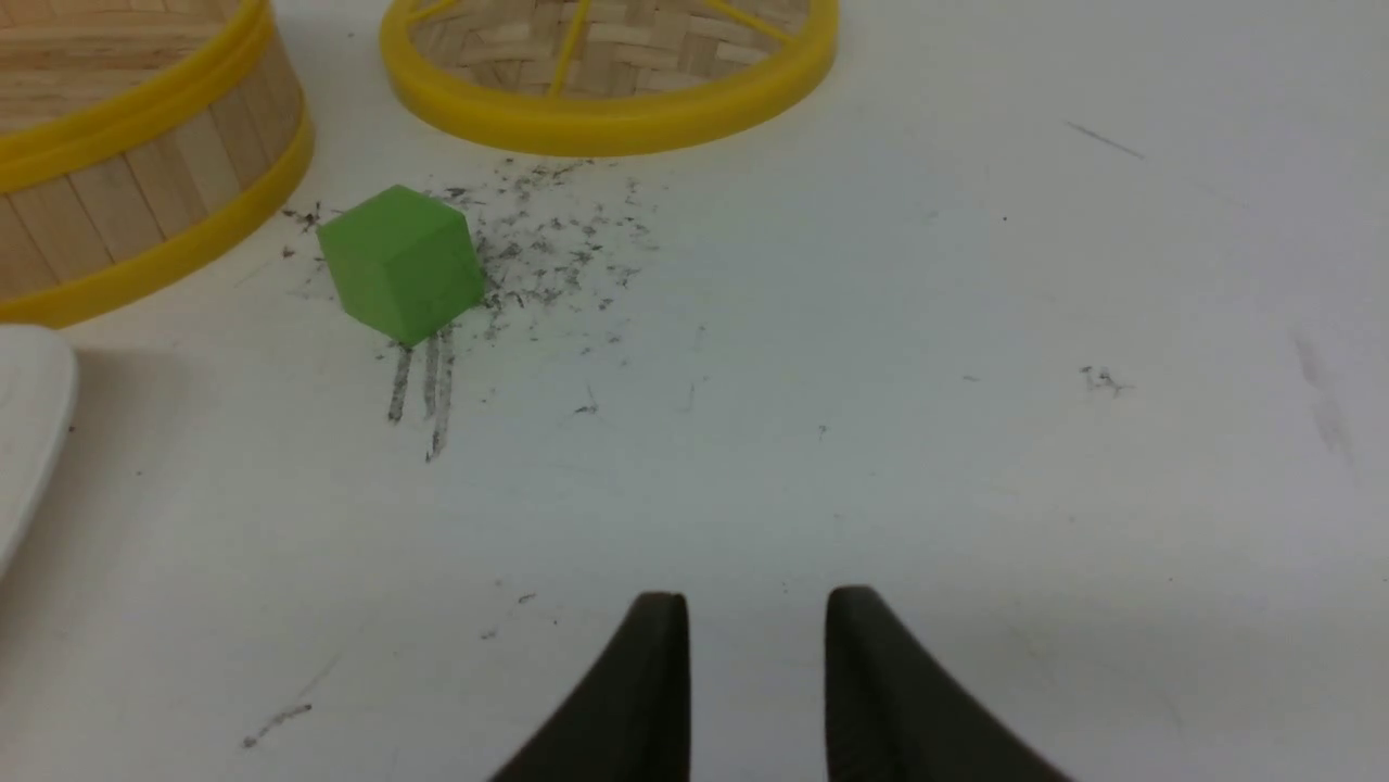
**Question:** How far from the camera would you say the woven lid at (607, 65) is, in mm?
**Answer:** 430 mm or so.

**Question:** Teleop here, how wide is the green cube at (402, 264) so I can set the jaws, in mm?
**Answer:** About 51 mm.

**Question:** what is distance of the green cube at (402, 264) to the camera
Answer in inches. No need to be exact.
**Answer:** About 12 in from the camera.

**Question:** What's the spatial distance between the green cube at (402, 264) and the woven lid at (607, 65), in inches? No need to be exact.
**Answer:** They're about 6 in apart.

